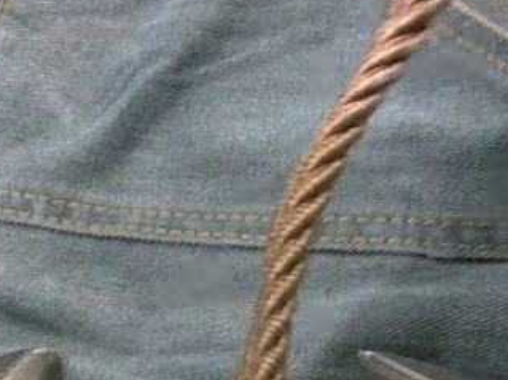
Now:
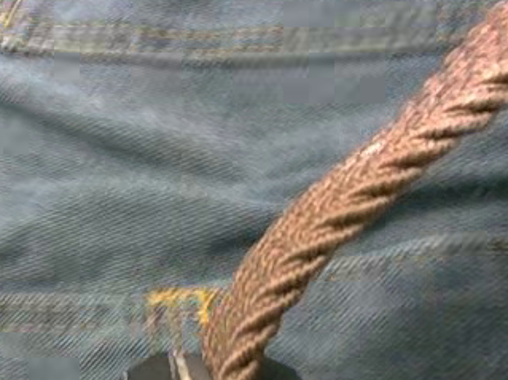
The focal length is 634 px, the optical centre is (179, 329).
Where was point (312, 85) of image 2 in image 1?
[201, 266]
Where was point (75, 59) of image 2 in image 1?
out of view
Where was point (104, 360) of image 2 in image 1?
out of view
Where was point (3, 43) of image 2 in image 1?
out of view
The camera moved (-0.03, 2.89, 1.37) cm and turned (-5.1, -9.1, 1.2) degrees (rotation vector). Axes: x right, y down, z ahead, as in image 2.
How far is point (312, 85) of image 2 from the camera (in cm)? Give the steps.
Same point in image 1: (201, 266)
Lens distortion: small
Without the rotation = (201, 266) rotated by (5.1, 9.1, -1.2) degrees = (302, 205)
Shift in y = 205 - 85 = 120 px
Pixels from centre = 205 - 329 = -124 px
Depth = (focal length · move down - pixels from centre · move ahead) / shift = (634 · 2.89 - (-124) · 1.37) / 120 = (1832.26 - (-169.88)) / 120 = 2002.14 / 120 = 16.7 cm
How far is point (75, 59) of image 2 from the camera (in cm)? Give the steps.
Same point in image 1: out of view, so can't triangulate
Depth by eye ≈ 18.3 cm
